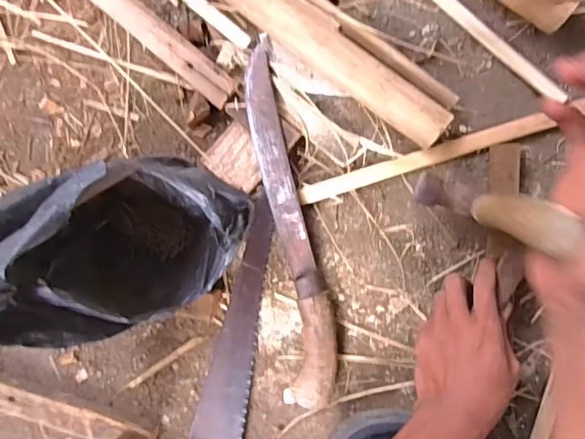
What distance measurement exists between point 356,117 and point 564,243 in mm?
294

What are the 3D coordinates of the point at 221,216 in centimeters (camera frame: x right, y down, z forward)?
(-6.2, -0.3, 44.2)

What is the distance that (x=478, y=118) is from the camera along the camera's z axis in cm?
49.6

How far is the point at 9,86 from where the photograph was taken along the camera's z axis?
554 mm

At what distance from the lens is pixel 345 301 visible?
525 mm

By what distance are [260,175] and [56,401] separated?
333 millimetres

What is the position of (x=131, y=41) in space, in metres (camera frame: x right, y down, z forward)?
(-0.168, -0.186, 0.533)

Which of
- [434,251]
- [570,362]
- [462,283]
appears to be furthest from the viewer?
[434,251]

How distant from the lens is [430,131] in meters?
0.464

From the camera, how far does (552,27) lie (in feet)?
1.457

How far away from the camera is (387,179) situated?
0.511 metres

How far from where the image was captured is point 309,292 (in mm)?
505

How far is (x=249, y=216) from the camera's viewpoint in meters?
0.461

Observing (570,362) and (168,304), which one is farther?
(168,304)

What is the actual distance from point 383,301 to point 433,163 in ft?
0.495

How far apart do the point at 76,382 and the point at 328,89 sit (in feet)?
1.388

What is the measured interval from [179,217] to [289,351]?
0.185 m

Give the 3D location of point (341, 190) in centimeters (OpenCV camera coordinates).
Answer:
(5.1, -3.0, 51.0)

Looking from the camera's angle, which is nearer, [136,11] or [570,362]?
[570,362]

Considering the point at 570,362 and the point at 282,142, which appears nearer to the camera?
the point at 570,362

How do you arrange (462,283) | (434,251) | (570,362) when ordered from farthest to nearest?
1. (434,251)
2. (462,283)
3. (570,362)

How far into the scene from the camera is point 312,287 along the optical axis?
0.506 meters

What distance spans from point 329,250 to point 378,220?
6.0cm
